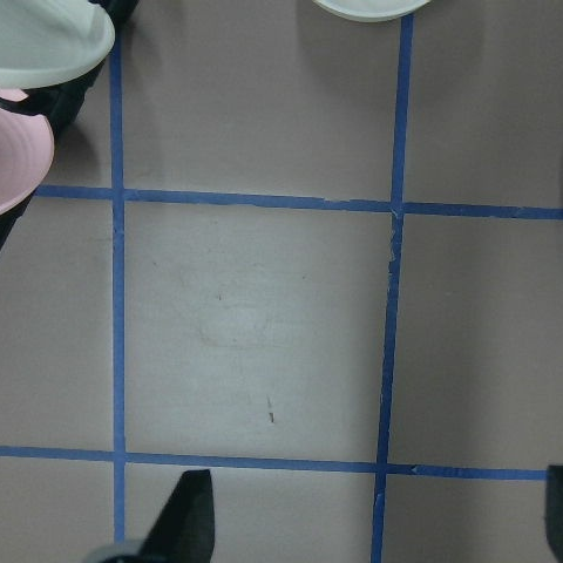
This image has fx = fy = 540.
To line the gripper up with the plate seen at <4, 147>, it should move 0.271m to the left and 0.133m up.
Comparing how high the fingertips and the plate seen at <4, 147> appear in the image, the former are lower.
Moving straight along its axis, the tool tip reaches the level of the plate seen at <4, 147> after 0.277m.
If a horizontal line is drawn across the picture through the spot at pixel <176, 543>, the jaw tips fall above it.
